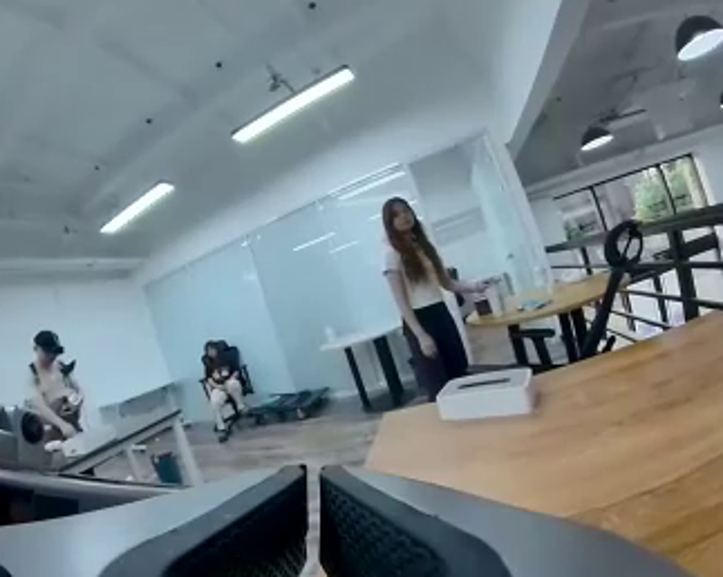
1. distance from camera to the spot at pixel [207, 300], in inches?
165.6 in.
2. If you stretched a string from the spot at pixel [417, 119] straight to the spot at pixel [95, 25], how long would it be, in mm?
3147 mm.
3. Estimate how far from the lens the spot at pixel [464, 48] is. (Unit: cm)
316.7 cm.
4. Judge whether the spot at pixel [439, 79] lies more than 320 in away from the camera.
No.
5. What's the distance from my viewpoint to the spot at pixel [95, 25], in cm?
172.4 cm.
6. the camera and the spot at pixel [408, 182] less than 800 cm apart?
Yes.
